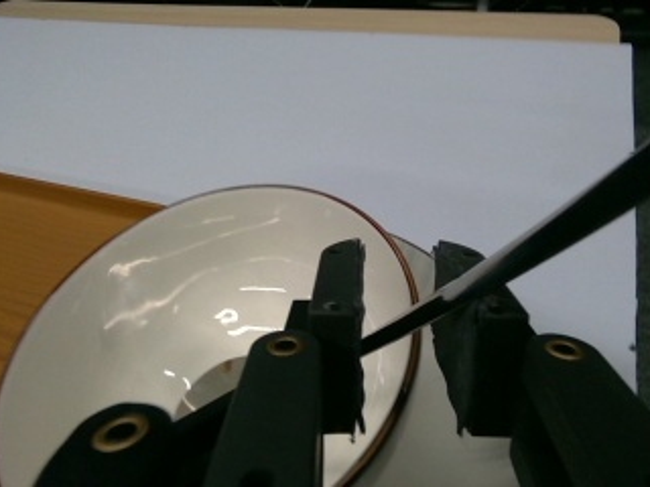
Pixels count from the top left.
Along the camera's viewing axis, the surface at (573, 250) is 21 centimetres out.
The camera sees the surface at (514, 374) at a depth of 8 centimetres.
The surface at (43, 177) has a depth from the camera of 32 centimetres.
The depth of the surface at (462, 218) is 23 centimetres.
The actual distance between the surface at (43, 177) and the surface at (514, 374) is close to 34 centimetres.
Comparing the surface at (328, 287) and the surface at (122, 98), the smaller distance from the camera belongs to the surface at (328, 287).
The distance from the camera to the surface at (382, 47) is 36 centimetres.
